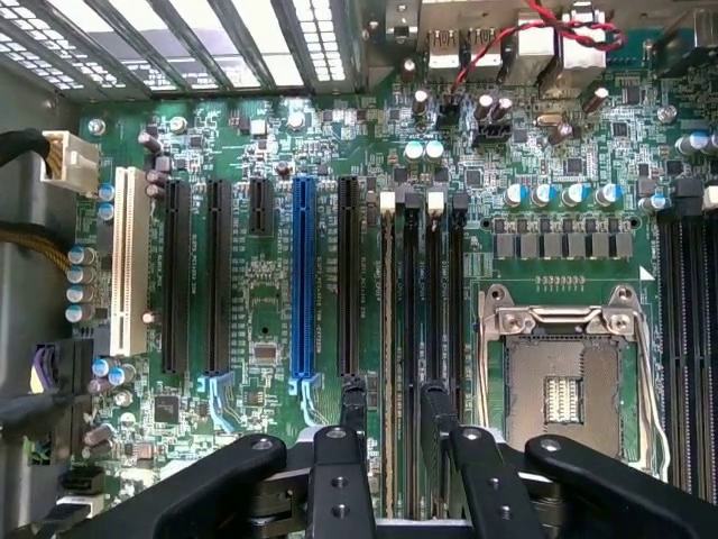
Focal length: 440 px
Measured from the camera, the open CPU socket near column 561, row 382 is 193mm away.
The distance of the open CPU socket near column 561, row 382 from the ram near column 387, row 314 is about 82mm.
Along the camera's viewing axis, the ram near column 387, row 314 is 198mm out.
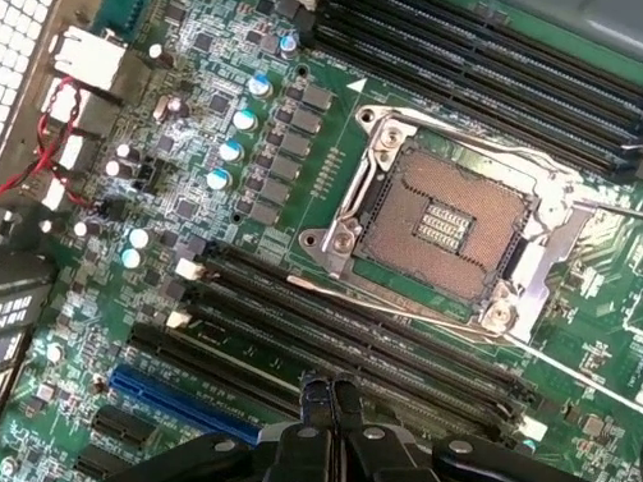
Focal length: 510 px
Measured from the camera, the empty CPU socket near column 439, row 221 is 207mm away.
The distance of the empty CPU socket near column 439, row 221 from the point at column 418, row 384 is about 68mm.
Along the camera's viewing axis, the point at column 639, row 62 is 201mm out.
